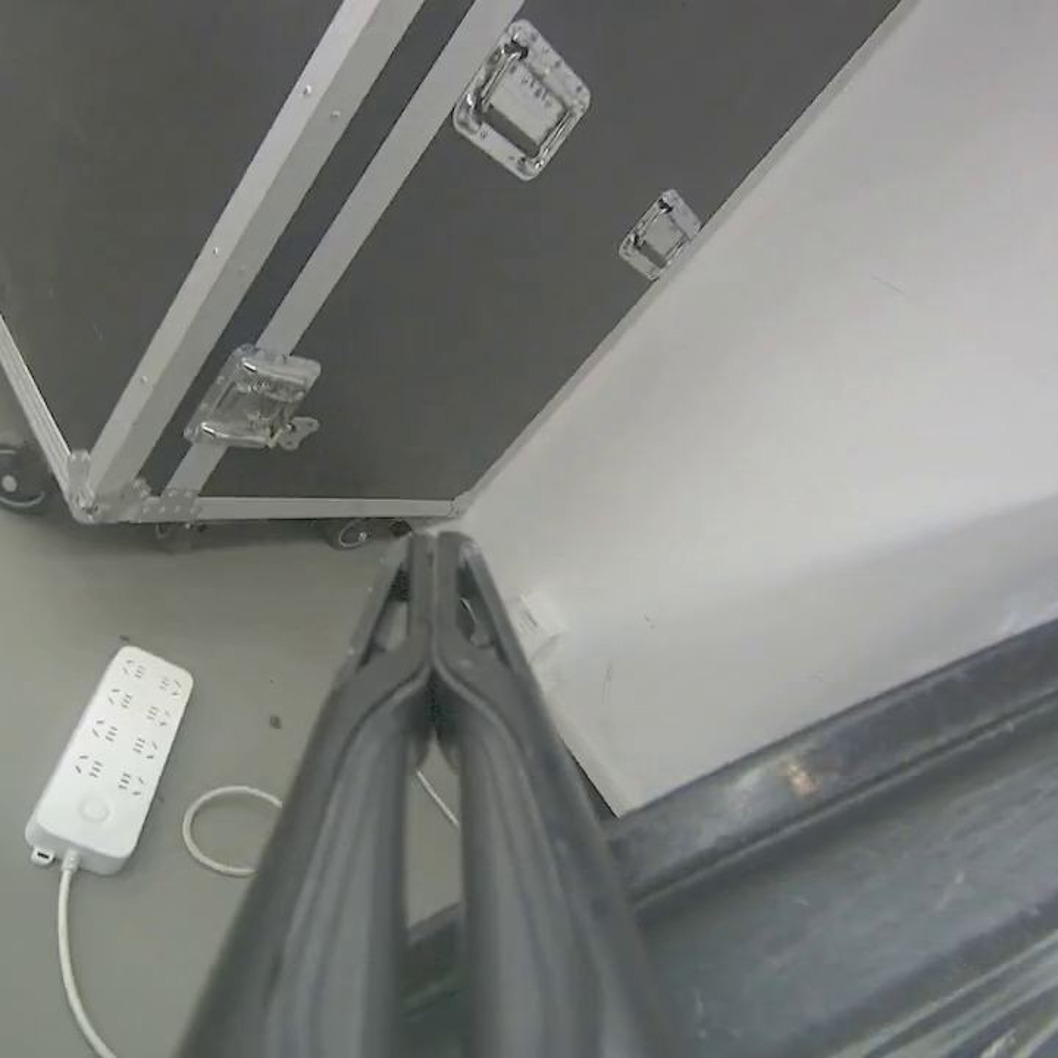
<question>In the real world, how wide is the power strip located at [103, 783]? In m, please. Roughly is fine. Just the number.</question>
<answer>0.10</answer>
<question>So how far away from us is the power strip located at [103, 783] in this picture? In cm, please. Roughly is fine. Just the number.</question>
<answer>70</answer>
